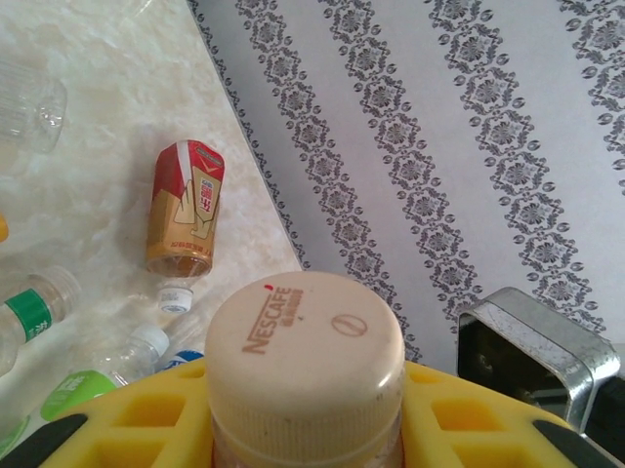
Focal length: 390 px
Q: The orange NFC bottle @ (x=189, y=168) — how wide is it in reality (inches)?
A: Probably around 2.6 inches.
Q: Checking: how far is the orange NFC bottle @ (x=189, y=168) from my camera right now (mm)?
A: The orange NFC bottle @ (x=189, y=168) sits about 399 millimeters away.
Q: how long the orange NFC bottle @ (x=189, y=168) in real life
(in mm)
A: around 182 millimeters
